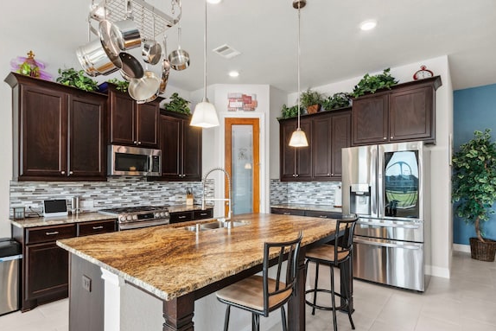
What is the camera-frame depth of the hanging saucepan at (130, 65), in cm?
162.6
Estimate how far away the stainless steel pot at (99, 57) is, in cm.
150.6
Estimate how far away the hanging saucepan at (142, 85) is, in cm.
191.0
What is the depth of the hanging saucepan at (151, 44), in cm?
188.7
